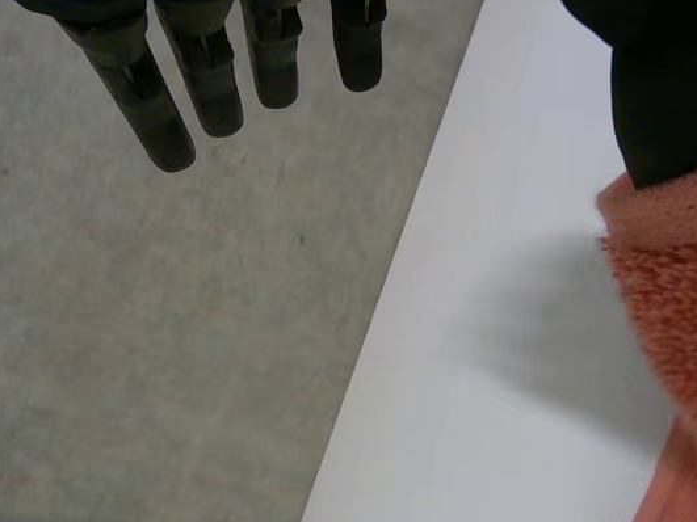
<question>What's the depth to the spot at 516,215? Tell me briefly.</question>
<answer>Somewhere near 32.3 centimeters.</answer>
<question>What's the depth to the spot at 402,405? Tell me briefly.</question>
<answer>Somewhere near 39.3 centimeters.</answer>
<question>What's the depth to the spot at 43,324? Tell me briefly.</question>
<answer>Somewhere near 49.3 centimeters.</answer>
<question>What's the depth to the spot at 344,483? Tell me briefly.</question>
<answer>Somewhere near 45.7 centimeters.</answer>
